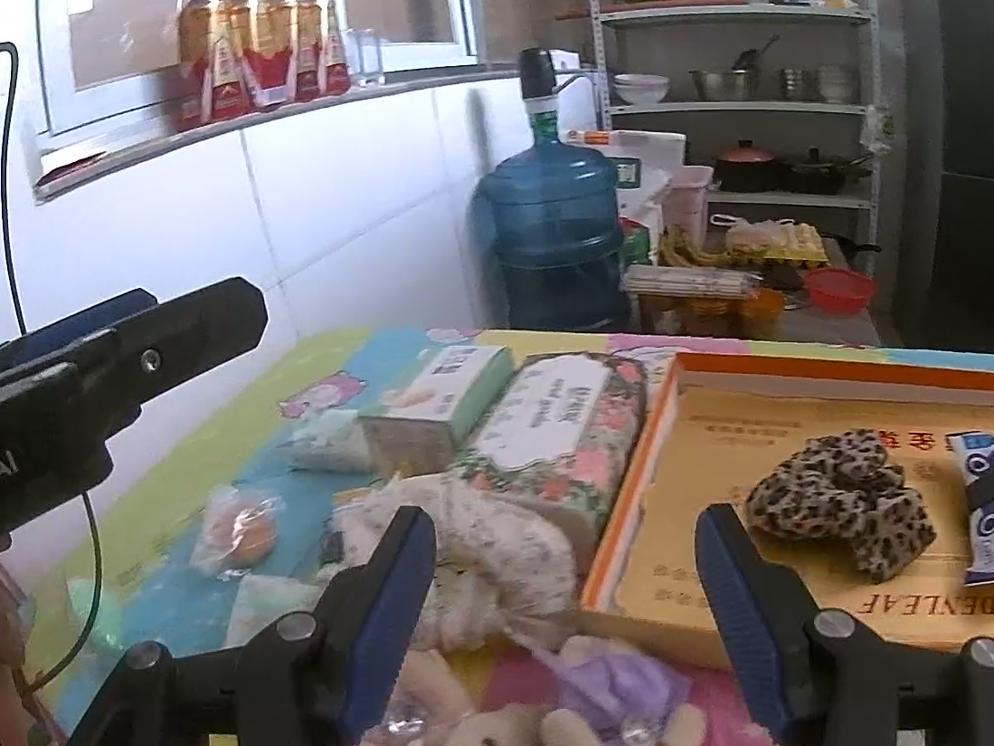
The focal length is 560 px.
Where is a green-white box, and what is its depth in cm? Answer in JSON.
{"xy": [440, 409], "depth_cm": 30.4}
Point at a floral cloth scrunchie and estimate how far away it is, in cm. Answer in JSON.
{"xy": [486, 554], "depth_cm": 22.6}
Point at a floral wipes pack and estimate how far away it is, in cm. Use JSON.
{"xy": [567, 436], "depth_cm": 28.2}
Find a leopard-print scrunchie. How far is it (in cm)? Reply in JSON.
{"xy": [838, 500], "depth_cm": 24.0}
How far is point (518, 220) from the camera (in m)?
1.033
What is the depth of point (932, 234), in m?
1.559
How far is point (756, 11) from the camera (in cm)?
151.7
